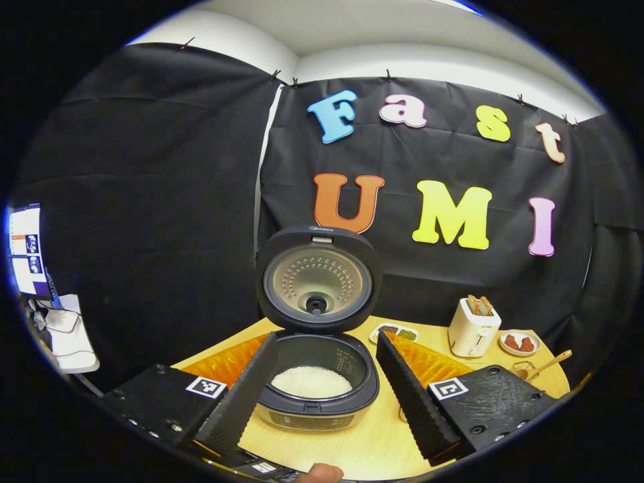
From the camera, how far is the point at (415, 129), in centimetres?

74.0 cm

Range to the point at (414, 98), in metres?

0.722 m

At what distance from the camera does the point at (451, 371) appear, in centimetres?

7.7 cm

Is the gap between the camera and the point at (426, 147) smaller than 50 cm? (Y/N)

N

